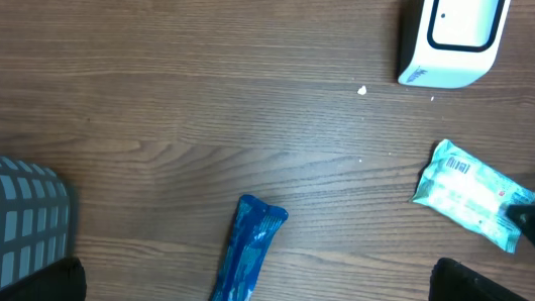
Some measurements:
Projected onto the approach axis, the distance from the fingertips to the long blue packet at (261, 218) comes to 9.4 inches.
For the fingertips to be even with the grey basket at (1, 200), the arm must advance 5.7 inches.
For the fingers to line up with the grey basket, the hand should shift 7.8 inches to the left.
